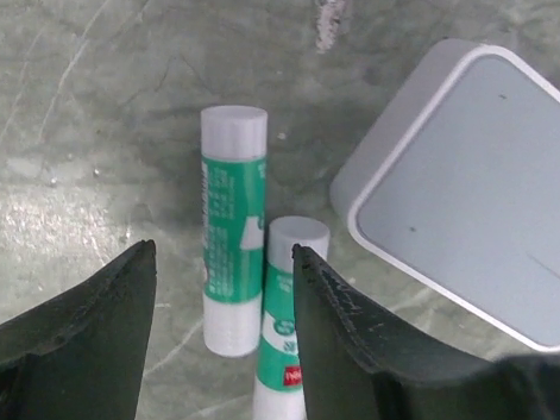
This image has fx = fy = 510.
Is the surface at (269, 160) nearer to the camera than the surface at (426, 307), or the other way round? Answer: The surface at (426, 307) and the surface at (269, 160) differ in depth, and the closer of them is the surface at (269, 160).
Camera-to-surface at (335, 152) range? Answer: The camera is separated from the surface at (335, 152) by 0.171 meters.
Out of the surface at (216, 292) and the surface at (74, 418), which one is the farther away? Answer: In terms of distance to the camera, between the surface at (216, 292) and the surface at (74, 418) the larger belongs to the surface at (216, 292).
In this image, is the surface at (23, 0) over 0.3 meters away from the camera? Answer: no
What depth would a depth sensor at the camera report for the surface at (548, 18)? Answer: The camera's distance to the surface at (548, 18) comes out to 0.165 meters.
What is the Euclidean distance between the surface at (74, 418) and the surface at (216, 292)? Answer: The estimated distance from the surface at (216, 292) to the surface at (74, 418) is 0.086 meters.
